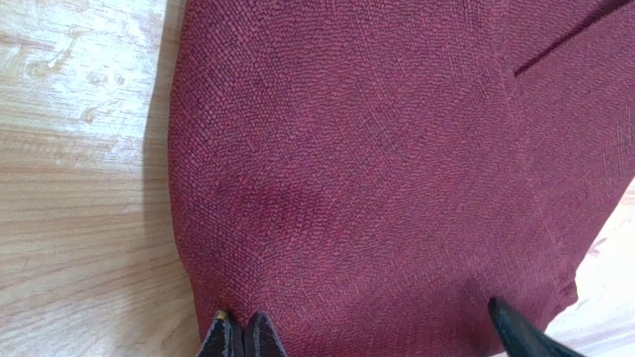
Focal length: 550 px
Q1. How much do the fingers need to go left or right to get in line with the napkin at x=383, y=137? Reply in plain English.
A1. To line the gripper up with the napkin at x=383, y=137, it needs to move 0.042 m right.

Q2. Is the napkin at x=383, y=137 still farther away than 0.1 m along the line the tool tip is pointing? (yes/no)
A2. No.

